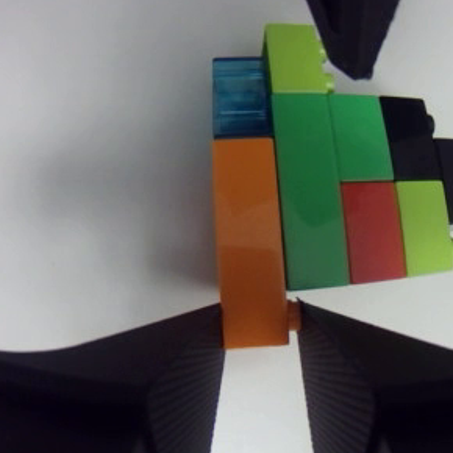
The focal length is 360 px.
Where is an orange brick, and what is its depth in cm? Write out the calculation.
Position in the image: (244, 178)
Endpoints: (241, 139), (256, 345)
Size in pixels = √((256 − 241)² + (345 − 139)²) = 207 px
Real size ≈ 6.2 cm
Distance from the camera = focal length × real size / size in pixels = 360 × 6.2 / 207 = 10.8 cm
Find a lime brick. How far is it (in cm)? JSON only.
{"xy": [292, 47], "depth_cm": 11.7}
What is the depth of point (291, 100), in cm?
11.2
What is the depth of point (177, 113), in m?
0.14
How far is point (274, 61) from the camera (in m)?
0.12
